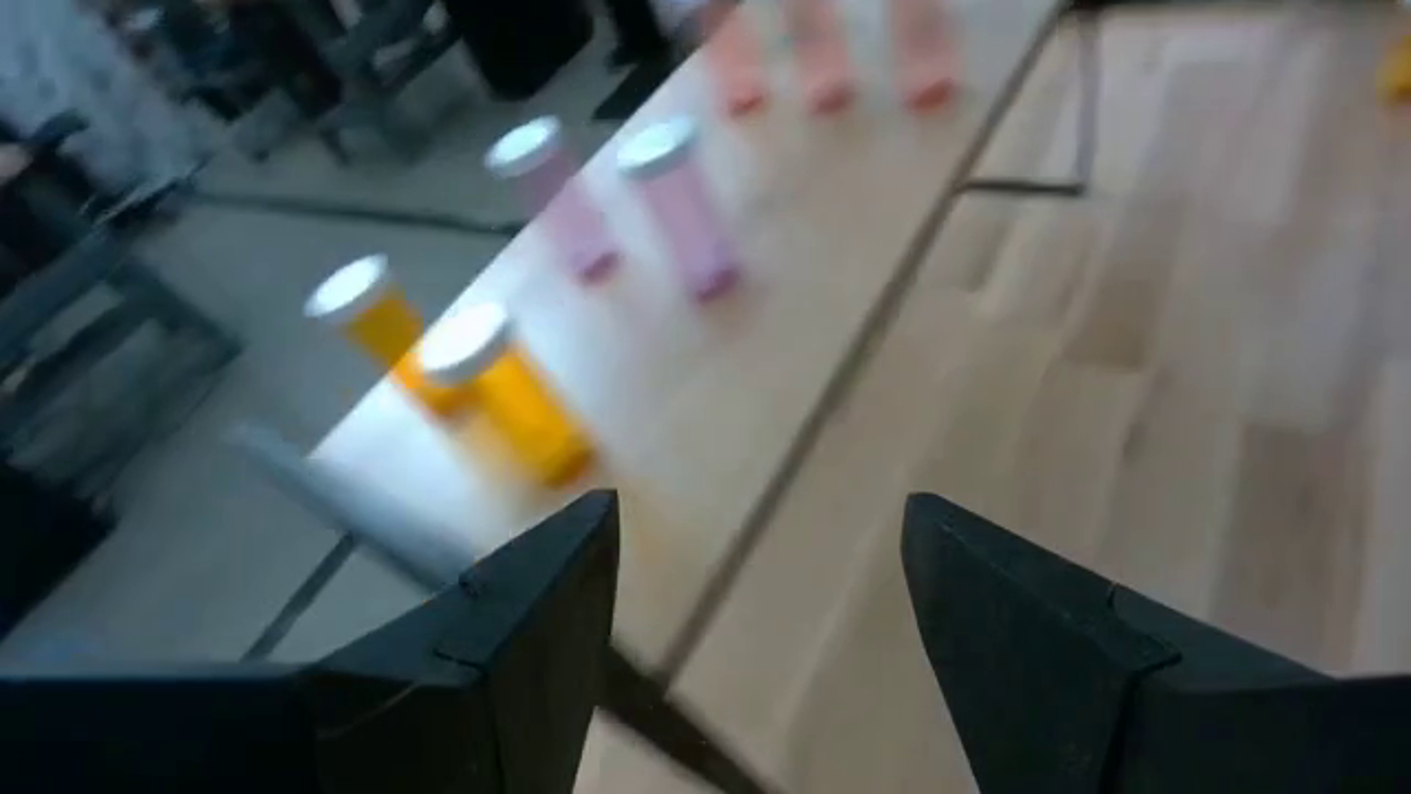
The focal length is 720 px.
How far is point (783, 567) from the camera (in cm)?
35.4
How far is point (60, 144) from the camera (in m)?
3.115
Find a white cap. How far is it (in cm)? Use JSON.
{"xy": [464, 342], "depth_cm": 19.7}
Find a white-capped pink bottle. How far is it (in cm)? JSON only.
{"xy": [922, 36], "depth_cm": 31.7}
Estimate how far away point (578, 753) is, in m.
0.085
